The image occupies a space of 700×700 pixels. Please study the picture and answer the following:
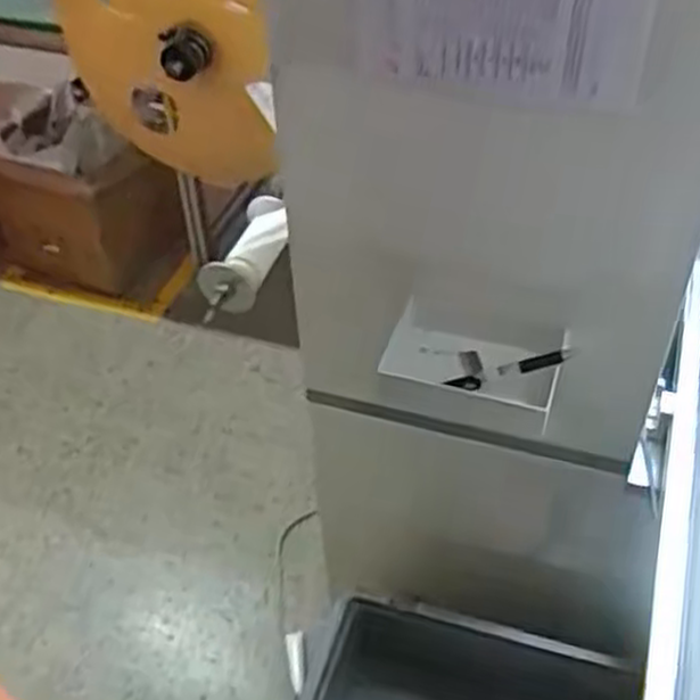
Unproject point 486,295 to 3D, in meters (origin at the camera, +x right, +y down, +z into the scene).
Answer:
(0.126, -0.050, 0.780)

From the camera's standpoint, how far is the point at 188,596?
1.559m

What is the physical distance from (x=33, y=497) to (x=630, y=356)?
1.301m

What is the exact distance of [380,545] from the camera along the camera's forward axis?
108.3 cm

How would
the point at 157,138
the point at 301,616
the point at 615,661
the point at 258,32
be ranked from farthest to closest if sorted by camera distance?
the point at 301,616, the point at 157,138, the point at 258,32, the point at 615,661

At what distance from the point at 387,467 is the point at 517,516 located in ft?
0.552

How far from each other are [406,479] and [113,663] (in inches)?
29.85

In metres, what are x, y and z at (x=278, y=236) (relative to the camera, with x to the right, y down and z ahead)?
(-0.103, -0.165, 1.237)

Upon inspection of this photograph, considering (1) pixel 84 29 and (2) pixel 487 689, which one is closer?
(2) pixel 487 689

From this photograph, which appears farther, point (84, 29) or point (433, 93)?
point (84, 29)

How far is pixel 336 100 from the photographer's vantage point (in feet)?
2.261

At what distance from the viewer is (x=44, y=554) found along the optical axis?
5.348 ft

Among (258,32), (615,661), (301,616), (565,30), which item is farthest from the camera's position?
(301,616)

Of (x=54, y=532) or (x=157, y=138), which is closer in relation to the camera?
(x=157, y=138)

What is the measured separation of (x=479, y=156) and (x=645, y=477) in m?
0.401

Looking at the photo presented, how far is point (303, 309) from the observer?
85.7 cm

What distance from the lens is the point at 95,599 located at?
1.569 m

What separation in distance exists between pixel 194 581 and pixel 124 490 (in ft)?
0.965

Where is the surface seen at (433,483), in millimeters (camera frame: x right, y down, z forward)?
(102, 163, 1036)

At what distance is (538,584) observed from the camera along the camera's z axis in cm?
100.5

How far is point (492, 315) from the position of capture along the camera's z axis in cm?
79.5

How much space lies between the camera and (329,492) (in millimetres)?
1093

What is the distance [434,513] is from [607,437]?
28.2 centimetres
